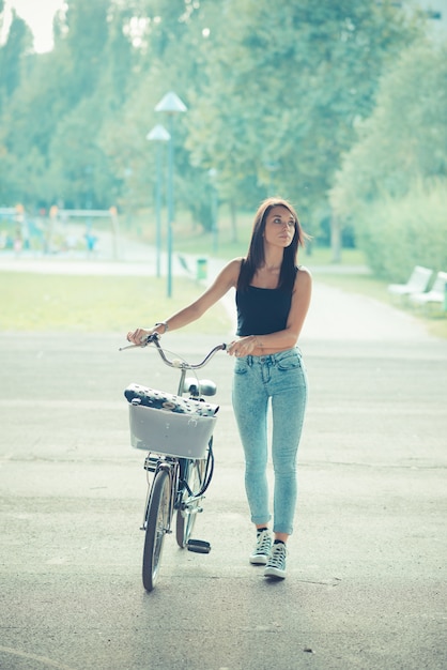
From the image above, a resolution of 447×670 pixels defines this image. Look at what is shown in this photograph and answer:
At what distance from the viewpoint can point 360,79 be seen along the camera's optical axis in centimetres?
4222

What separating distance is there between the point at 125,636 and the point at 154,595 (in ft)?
1.84

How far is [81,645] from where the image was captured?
461 centimetres

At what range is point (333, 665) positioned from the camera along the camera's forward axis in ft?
14.6

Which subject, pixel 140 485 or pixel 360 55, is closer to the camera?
pixel 140 485

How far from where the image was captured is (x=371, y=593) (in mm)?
5359

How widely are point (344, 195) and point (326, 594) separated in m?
31.6

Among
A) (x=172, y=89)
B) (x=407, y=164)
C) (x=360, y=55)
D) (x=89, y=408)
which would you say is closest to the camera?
(x=89, y=408)

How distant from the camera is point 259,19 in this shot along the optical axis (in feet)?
141

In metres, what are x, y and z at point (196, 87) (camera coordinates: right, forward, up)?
(-1.57, 62.53, 14.24)

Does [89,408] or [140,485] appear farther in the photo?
[89,408]

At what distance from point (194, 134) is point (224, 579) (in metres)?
43.6

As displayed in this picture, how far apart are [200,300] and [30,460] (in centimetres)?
301

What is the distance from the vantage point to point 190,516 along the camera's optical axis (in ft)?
19.5

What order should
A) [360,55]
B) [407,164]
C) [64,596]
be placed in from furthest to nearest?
1. [360,55]
2. [407,164]
3. [64,596]

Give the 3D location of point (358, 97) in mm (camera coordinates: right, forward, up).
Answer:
(5191, 41719, 9090)

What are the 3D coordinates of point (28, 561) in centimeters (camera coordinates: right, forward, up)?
(-104, 578, -120)

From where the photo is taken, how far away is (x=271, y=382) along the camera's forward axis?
18.3ft

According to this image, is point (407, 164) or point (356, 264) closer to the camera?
point (407, 164)

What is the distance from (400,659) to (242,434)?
62.4 inches

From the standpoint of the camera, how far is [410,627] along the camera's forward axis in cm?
491

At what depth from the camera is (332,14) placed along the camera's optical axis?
42031 mm

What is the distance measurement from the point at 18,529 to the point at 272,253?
7.45 ft
